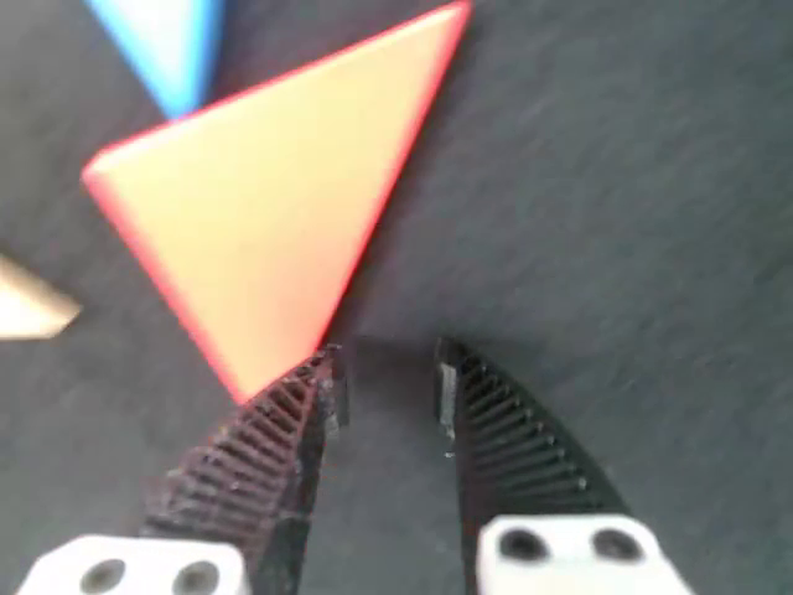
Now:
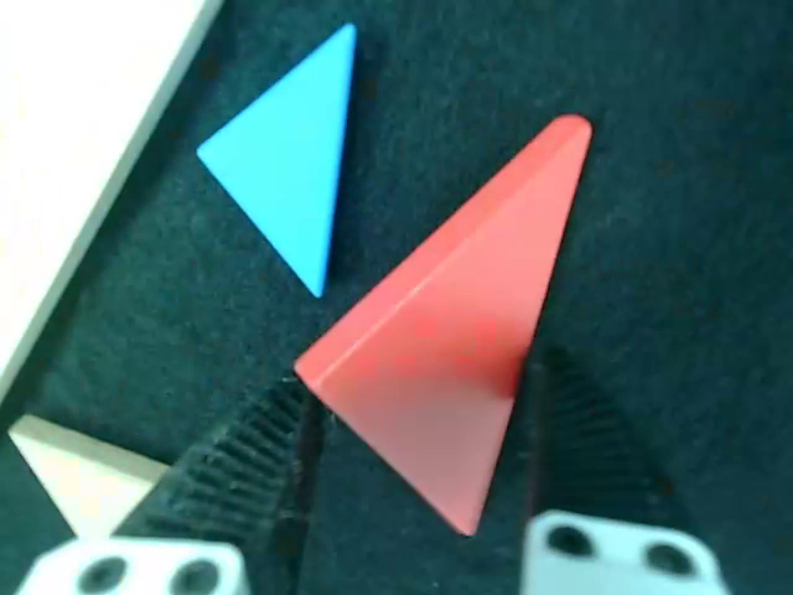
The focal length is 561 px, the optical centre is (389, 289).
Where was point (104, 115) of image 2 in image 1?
out of view
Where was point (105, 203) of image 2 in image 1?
out of view
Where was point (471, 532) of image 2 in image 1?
hidden
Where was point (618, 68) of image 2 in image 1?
out of view
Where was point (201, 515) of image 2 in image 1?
on the gripper
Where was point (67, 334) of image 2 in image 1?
out of view
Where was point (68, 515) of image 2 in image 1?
out of view
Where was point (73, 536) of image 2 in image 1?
out of view
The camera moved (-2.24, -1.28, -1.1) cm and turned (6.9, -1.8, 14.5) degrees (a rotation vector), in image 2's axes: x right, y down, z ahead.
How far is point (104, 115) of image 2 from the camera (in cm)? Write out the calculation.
In image 1: out of view, so can't triangulate
Estimated depth ≈ 9.8 cm
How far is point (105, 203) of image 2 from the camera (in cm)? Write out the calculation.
In image 1: out of view, so can't triangulate
Estimated depth ≈ 10.7 cm
